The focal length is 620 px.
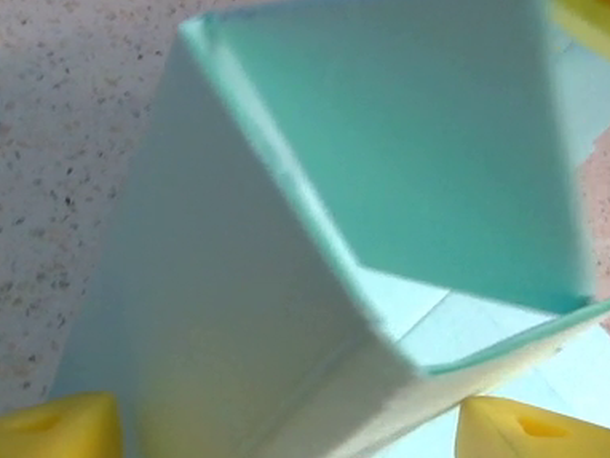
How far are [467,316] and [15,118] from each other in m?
0.160

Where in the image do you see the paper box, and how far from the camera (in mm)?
[248, 343], 67 mm

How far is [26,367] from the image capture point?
13.8cm

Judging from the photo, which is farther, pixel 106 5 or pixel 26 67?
pixel 106 5

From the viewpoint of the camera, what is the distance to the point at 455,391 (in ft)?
0.246

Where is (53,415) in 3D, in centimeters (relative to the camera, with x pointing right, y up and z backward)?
(-3.3, -2.5, -8.2)

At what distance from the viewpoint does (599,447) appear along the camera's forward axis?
75mm

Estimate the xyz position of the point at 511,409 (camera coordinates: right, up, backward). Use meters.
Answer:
(0.028, -0.024, -0.085)

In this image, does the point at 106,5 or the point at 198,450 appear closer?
the point at 198,450

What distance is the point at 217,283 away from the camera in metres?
0.070

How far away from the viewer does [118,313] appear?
0.093 m

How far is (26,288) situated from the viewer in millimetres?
148

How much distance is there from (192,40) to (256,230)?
2.3 cm

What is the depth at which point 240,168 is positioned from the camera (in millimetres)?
64

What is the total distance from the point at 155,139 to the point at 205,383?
31 mm

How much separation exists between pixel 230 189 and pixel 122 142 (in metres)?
0.134

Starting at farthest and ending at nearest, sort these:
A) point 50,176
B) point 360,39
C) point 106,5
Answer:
1. point 106,5
2. point 50,176
3. point 360,39

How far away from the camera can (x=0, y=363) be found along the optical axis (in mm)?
136
